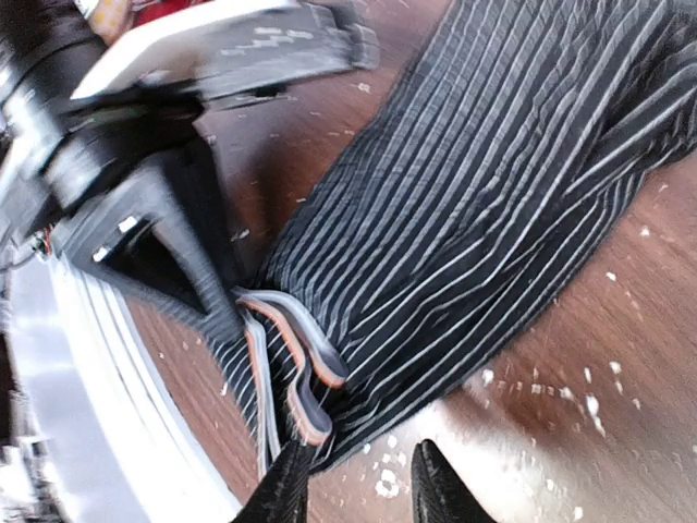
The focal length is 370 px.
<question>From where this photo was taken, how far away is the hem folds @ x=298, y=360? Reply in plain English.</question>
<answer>The estimated depth of the hem folds @ x=298, y=360 from the camera is 5.8 inches.</answer>
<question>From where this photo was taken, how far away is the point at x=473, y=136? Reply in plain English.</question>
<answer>The estimated depth of the point at x=473, y=136 from the camera is 4.8 inches.</answer>
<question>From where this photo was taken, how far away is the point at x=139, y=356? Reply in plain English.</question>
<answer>The estimated depth of the point at x=139, y=356 from the camera is 9.2 inches.</answer>
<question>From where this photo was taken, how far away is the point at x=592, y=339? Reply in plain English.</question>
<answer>The estimated depth of the point at x=592, y=339 from the camera is 4.1 inches.</answer>
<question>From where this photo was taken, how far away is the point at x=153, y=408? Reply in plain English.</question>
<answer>The estimated depth of the point at x=153, y=408 from the camera is 8.8 inches.</answer>
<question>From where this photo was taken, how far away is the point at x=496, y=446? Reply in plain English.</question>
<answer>The estimated depth of the point at x=496, y=446 from the camera is 4.7 inches.</answer>
